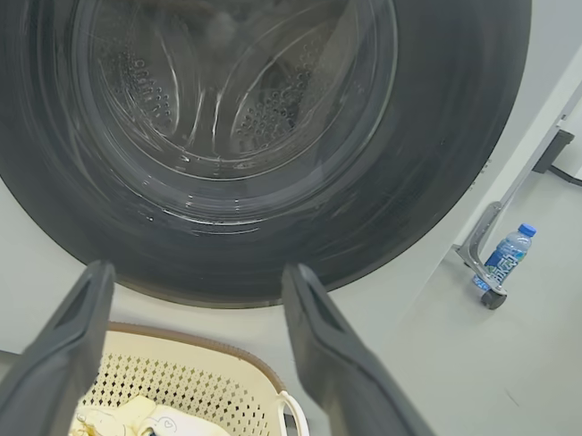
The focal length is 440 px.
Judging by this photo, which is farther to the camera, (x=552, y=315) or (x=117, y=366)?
(x=552, y=315)

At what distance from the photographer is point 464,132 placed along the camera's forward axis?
42.5cm

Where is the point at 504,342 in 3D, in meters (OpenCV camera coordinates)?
(0.494, 0.295, 1.161)

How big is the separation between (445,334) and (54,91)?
979 millimetres

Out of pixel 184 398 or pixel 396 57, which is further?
pixel 184 398

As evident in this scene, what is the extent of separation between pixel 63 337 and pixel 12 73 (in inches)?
14.65

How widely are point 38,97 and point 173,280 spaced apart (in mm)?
233

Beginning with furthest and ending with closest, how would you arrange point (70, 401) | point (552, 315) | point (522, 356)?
point (552, 315) → point (522, 356) → point (70, 401)

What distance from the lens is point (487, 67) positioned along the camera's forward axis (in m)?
0.398

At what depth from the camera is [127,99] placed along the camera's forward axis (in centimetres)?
43.8

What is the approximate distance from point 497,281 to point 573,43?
102.1 centimetres

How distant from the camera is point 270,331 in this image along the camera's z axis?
1.877 feet

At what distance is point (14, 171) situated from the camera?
0.389 metres

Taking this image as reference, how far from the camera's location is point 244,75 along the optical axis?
456 mm

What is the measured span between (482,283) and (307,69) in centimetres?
108.3

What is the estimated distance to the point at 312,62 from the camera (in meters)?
0.451

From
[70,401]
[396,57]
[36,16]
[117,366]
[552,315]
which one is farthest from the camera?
[552,315]

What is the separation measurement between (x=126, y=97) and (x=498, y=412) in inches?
34.89

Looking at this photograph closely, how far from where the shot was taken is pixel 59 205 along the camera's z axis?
1.357 feet

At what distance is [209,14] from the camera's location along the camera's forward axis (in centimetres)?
41.4

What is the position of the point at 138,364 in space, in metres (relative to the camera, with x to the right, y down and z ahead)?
(-0.198, 0.195, 0.551)

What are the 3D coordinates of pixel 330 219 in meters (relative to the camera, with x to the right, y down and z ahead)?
(0.038, 0.002, 0.468)

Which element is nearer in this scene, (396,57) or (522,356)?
(396,57)
